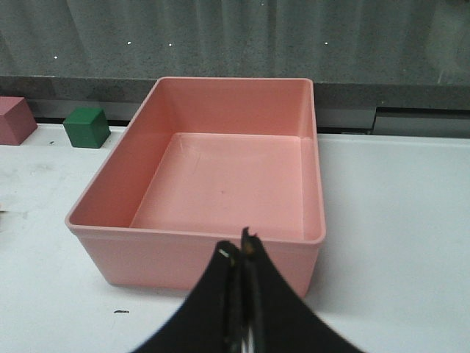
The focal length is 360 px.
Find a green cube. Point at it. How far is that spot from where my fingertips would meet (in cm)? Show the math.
Where the fingertips would meet: at (242, 267), depth ≈ 11.7 cm
Green cube: at (87, 128), depth ≈ 58.4 cm
Ahead = object depth − fingertip depth = 58.4 − 11.7 = 46.7 cm
Right of the fingertips ≈ -23.7 cm
Down from the fingertips ≈ -9.5 cm
Total distance = √(ahead² + right² + down²) = √(46.7² + (-23.7)² + (-9.5)²) = 53.2 cm
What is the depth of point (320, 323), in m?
0.07
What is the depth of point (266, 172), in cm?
53.7
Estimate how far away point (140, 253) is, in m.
0.35
